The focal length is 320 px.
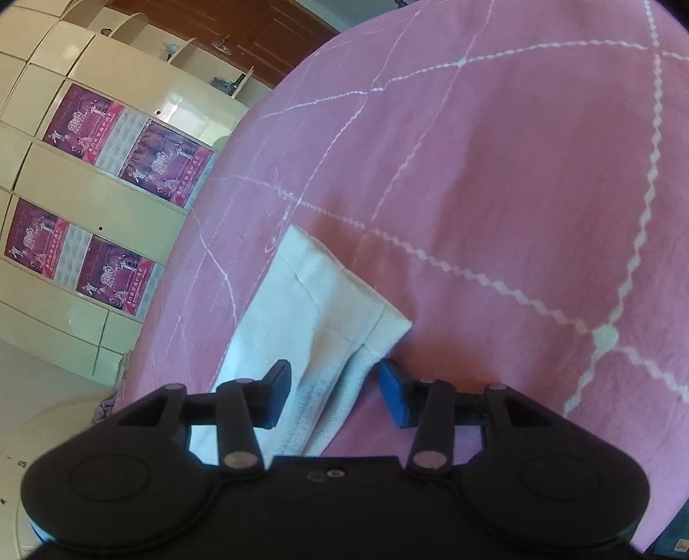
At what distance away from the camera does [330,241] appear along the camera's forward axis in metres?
0.24

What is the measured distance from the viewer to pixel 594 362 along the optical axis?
0.268ft

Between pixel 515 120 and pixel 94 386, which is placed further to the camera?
pixel 94 386

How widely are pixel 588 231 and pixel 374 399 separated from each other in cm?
12.2

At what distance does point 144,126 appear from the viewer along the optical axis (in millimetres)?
1489

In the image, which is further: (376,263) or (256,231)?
(256,231)

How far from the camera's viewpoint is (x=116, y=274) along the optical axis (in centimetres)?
171.2

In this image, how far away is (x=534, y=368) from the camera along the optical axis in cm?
9.9

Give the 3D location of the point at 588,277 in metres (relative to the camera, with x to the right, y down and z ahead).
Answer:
(0.090, -0.006, 0.091)

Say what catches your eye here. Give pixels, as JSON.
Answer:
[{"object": "hem", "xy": [318, 301]}]

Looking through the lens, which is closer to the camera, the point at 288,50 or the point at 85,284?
the point at 85,284

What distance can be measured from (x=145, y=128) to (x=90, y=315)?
4.120 feet

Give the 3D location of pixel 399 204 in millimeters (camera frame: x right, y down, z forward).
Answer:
(37, -56, 191)

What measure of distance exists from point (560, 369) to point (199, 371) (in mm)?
397

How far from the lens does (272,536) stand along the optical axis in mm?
38

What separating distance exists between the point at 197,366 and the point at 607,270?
431 millimetres

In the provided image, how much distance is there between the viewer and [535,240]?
0.373ft

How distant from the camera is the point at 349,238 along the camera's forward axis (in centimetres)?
22.0
